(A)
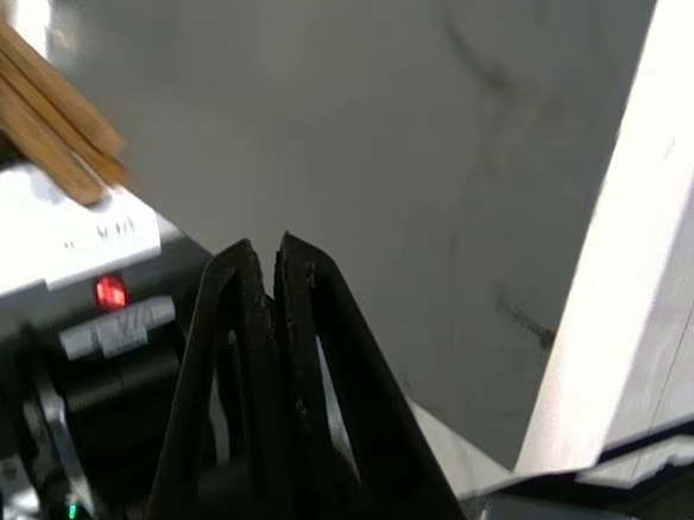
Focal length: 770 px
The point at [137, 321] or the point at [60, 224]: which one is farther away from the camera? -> For the point at [137, 321] versus the point at [60, 224], the deeper object is the point at [137, 321].
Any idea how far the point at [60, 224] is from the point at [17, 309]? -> The actual distance between the point at [60, 224] and the point at [17, 309] is close to 8.4cm.
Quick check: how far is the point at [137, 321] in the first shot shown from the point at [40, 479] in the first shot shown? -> The Euclidean distance from the point at [137, 321] in the first shot shown to the point at [40, 479] in the first shot shown measures 18.3cm.
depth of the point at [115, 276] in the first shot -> The camera sees the point at [115, 276] in the first shot at a depth of 64.9cm.
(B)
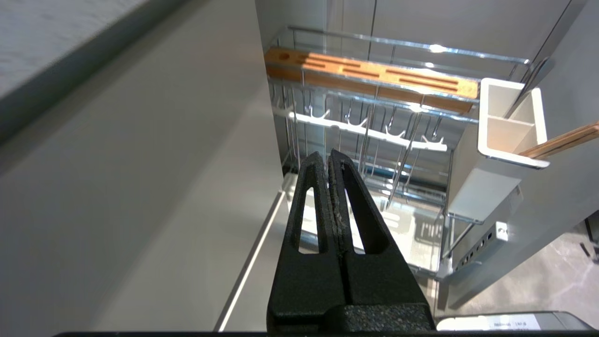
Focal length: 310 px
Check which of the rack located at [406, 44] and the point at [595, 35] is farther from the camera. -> Between the rack located at [406, 44] and the point at [595, 35], the one lying at greater depth is the rack located at [406, 44].
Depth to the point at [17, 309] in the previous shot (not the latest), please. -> Along the camera's viewing axis, the point at [17, 309] in the previous shot (not the latest) is 60.9cm out.
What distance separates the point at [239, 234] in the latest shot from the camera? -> The distance from the camera to the point at [239, 234] in the latest shot is 40.7cm.
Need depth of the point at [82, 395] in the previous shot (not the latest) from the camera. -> The estimated depth of the point at [82, 395] in the previous shot (not the latest) from the camera is 68.9cm.
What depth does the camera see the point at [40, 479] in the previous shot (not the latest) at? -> From the lens, the point at [40, 479] in the previous shot (not the latest) is about 69.0cm away.
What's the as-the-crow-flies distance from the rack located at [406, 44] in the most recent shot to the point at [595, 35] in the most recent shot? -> Measured point to point, the rack located at [406, 44] in the most recent shot and the point at [595, 35] in the most recent shot are 29.8cm apart.
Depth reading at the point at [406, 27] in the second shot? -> The camera depth at the point at [406, 27] in the second shot is 62.0cm.
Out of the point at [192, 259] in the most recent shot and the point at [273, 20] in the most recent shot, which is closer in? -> Of the point at [192, 259] in the most recent shot and the point at [273, 20] in the most recent shot, the camera is closer to the point at [192, 259] in the most recent shot.
